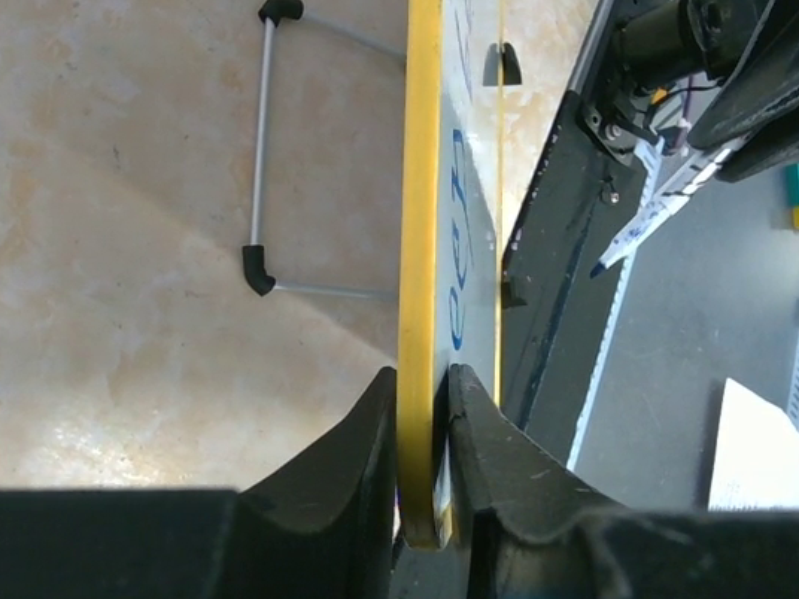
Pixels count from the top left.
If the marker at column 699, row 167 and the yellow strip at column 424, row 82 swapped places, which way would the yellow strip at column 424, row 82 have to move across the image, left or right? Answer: Right
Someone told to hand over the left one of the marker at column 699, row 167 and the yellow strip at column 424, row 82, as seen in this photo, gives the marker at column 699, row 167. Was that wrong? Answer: Yes
